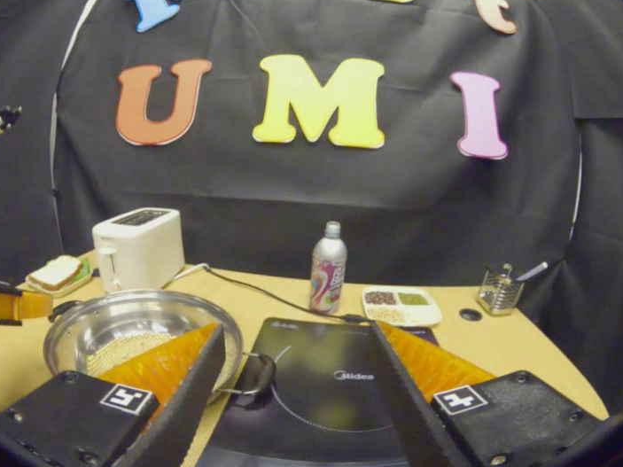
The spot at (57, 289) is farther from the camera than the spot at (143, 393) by 13.6 in.
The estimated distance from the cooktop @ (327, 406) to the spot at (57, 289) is 22.9 in.
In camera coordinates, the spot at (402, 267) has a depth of 31.3 in.
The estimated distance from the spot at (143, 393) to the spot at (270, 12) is 40.2 in.
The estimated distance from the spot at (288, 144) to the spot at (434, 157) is 16.2 in.
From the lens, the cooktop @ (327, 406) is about 10.4 in away.
